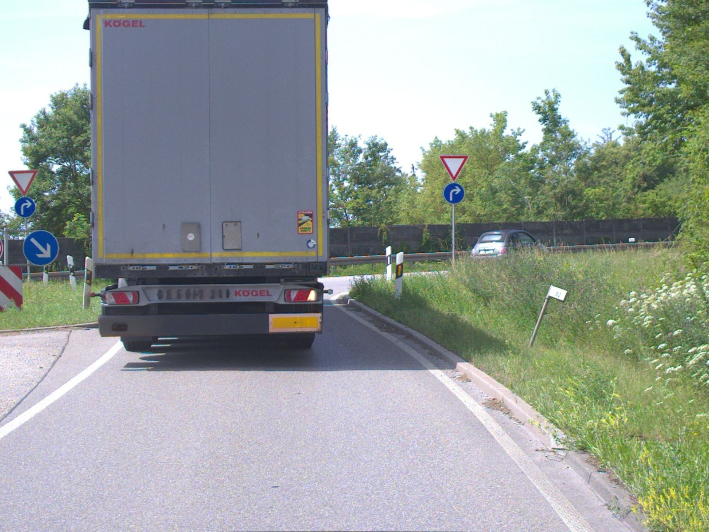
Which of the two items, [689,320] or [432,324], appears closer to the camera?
[689,320]

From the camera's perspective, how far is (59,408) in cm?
1313

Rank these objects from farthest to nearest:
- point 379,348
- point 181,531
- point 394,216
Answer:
point 394,216, point 379,348, point 181,531

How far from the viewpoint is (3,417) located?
1256 cm

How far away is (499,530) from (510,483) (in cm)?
147

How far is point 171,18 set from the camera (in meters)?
15.9

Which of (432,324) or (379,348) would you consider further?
(432,324)

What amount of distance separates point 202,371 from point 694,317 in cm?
553

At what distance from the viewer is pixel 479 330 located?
64.6ft

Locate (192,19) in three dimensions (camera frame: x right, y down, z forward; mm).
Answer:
(-1706, -2574, 15919)

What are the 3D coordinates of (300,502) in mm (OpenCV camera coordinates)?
(-317, 1384, 8929)

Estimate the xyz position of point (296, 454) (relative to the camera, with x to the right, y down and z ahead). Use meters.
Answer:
(-0.41, 1.32, 10.70)

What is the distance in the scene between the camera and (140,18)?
15.8 meters

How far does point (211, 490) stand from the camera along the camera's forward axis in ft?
30.1

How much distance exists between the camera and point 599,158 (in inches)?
2967

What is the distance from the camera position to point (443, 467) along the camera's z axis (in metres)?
10.0

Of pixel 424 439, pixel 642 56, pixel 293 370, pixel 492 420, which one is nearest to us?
pixel 424 439

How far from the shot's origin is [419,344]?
19.9 m

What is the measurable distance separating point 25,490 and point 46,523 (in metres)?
1.01

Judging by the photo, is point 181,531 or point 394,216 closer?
point 181,531

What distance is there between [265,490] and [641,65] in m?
35.8

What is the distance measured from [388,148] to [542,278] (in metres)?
45.4

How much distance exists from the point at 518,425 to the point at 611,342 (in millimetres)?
8209
